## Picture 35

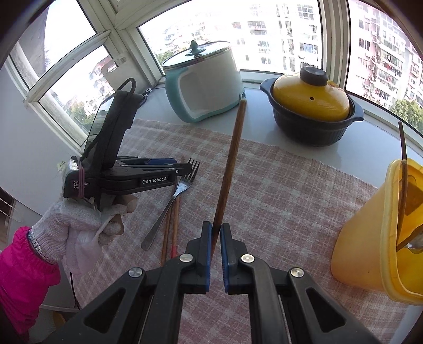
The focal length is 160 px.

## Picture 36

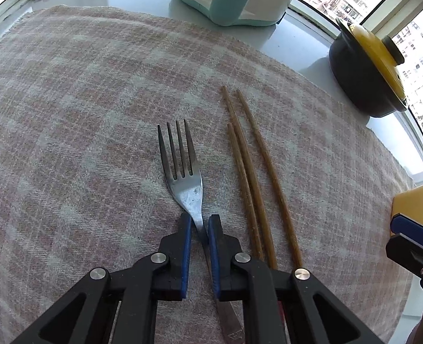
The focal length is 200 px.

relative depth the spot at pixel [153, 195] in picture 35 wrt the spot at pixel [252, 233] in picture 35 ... 3 inches.
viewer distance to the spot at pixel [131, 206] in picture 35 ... 7 inches.
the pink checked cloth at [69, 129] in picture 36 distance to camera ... 5 inches.
